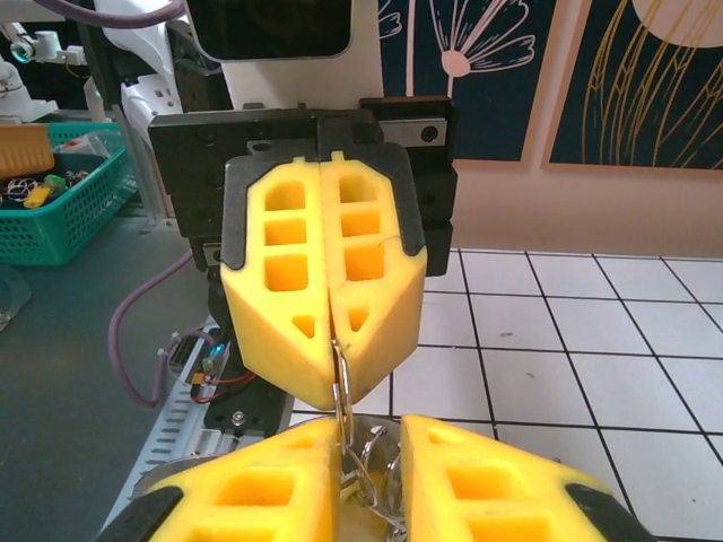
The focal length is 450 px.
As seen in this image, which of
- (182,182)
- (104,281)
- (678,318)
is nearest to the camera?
(182,182)

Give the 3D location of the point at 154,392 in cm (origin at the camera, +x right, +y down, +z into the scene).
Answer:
(-20.9, 11.8, 44.9)

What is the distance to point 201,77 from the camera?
0.241 m

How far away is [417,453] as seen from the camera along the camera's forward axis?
0.240 feet

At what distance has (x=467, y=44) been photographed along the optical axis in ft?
1.909

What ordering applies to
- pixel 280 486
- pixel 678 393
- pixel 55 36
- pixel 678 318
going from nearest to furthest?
pixel 280 486 < pixel 678 393 < pixel 678 318 < pixel 55 36

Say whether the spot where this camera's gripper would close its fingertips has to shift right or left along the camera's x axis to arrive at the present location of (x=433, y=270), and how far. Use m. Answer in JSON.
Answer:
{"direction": "right", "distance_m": 0.027}

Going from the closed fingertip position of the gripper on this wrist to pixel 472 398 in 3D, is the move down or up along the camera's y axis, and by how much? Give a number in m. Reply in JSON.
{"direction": "down", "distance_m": 0.091}

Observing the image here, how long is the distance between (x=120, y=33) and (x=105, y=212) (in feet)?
1.384

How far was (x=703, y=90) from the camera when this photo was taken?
1.960 ft

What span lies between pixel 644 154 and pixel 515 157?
0.186 m

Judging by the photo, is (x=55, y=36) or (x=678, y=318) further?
(x=55, y=36)

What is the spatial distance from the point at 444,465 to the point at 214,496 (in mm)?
35

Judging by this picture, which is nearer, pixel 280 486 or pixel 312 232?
pixel 280 486

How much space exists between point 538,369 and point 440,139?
39.8 centimetres

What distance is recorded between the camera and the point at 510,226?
2.380ft

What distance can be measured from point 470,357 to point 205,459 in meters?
0.292

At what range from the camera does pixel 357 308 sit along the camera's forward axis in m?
0.102

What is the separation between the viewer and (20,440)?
412 mm

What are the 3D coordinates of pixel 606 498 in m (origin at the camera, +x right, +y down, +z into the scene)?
(0.033, 0.030, 0.060)

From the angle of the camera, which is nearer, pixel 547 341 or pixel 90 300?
pixel 547 341

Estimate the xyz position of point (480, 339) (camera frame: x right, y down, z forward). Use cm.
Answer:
(14.1, 7.5, 52.5)

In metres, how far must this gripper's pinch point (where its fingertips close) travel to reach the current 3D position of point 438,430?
0.018

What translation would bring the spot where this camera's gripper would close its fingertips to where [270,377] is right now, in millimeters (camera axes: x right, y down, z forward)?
(-25, -8, 20)

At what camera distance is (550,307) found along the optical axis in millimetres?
571

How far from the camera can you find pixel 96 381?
46.9 centimetres

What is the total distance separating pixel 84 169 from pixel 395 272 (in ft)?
2.583
